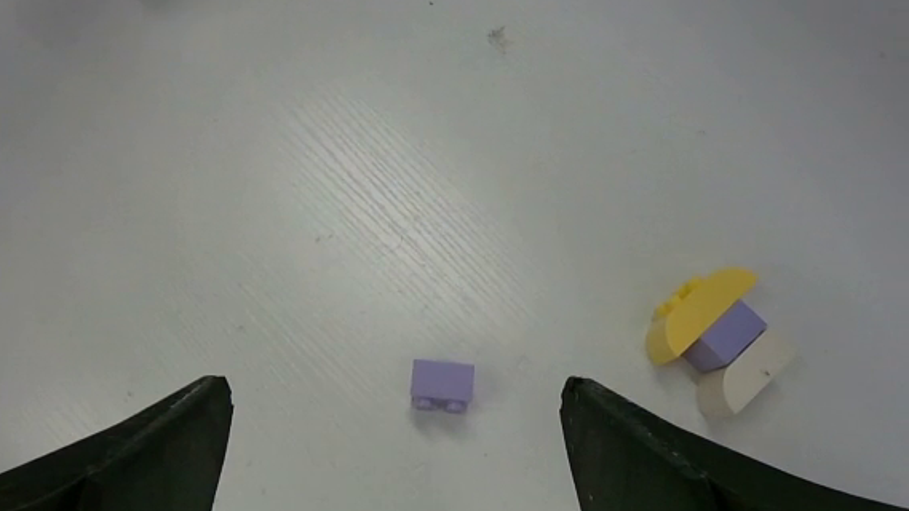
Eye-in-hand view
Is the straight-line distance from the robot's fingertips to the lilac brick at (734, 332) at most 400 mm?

Yes.

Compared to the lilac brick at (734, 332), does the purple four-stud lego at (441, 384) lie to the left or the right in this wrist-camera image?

left

